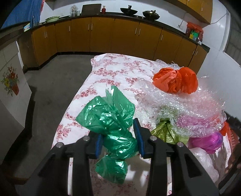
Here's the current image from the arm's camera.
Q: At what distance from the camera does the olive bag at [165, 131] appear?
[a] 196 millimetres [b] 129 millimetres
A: b
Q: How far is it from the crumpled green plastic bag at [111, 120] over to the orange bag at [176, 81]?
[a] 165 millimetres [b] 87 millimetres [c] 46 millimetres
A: a
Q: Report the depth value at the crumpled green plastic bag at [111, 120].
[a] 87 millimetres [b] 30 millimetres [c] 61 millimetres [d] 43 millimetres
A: a
